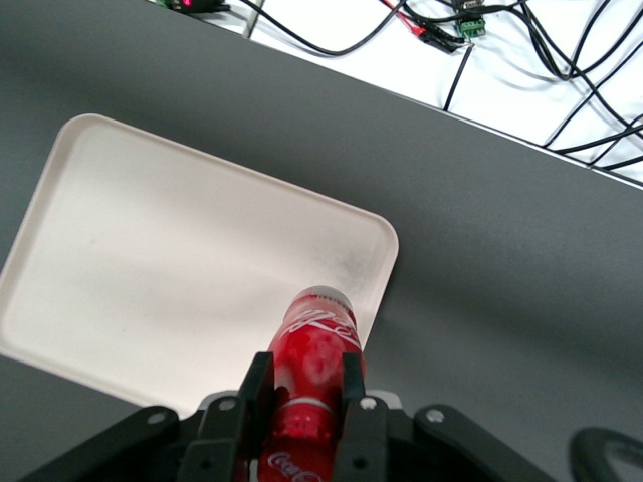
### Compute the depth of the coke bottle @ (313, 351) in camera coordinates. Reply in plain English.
Its depth is about 14.8 cm.

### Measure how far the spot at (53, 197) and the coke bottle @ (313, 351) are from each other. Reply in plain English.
Around 40.0 cm, point to point.

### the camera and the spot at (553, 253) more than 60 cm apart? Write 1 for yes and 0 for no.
0

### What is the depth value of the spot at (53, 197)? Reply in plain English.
The depth is 41.1 cm.

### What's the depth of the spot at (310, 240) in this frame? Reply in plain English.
The depth is 41.3 cm.

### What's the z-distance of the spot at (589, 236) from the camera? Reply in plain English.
It's about 42.0 cm away.

